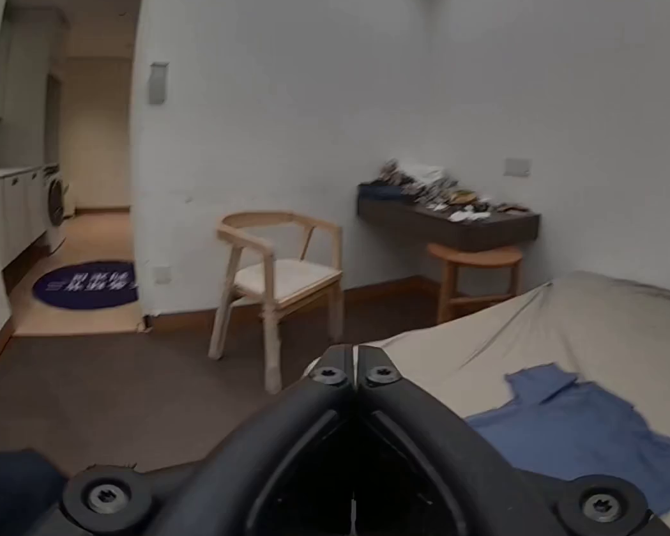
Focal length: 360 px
In the depth comparison of the spot at 324,178 and the spot at 221,74, the closer one is the spot at 221,74.
The z-distance from the camera to the spot at 485,199 is 2.10 meters.
Between the spot at 629,23 and the spot at 324,178, the distance is 1.91 meters.
The distance separating the spot at 639,305 and the spot at 430,161 is roughly 1.74 meters.
Seen from the camera, the spot at 430,161 lies at a depth of 2.48 meters.
Along the camera's viewing axis, the spot at 629,23 is 1.04 meters out.
Between the spot at 414,268 and the spot at 639,305, the nearer to the camera turns out to be the spot at 639,305.
The spot at 221,74 and the spot at 485,199 sit about 1.73 meters from each other.
